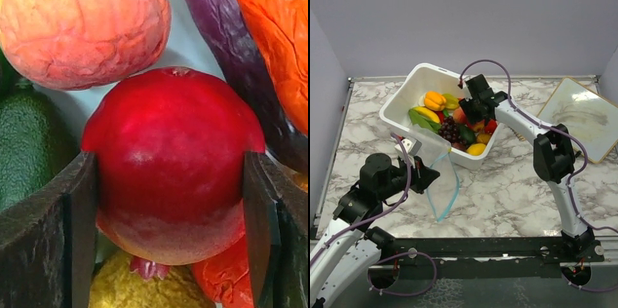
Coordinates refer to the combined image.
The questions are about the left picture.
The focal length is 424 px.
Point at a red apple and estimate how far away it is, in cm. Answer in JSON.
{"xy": [168, 134], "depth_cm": 12.9}
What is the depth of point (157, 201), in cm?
12.9
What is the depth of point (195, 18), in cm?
17.3
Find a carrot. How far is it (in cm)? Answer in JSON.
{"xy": [294, 16], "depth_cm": 13.1}
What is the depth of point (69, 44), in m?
0.135
